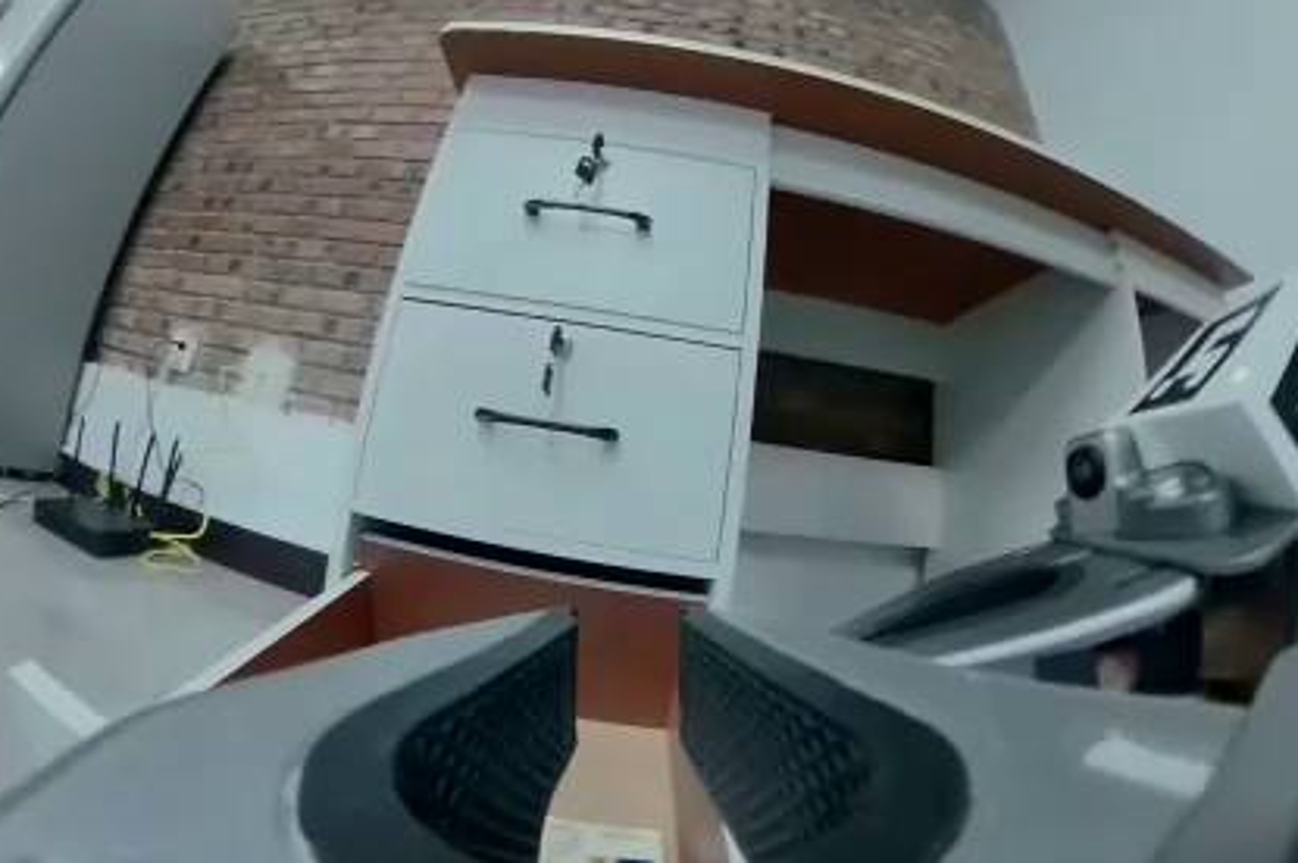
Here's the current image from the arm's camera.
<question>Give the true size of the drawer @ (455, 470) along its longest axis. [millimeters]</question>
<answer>The actual length of the drawer @ (455, 470) is close to 299 millimeters.</answer>
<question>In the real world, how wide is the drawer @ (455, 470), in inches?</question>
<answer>The width of the drawer @ (455, 470) is 7.1 inches.</answer>
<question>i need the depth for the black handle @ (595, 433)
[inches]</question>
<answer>Seen from the camera, the black handle @ (595, 433) lies at a depth of 14.1 inches.</answer>
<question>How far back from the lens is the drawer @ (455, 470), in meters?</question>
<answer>From the lens, the drawer @ (455, 470) is about 0.360 meters away.</answer>
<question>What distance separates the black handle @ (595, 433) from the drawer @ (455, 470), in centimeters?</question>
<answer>The drawer @ (455, 470) lies at a distance from the black handle @ (595, 433) of about 11.8 centimeters.</answer>
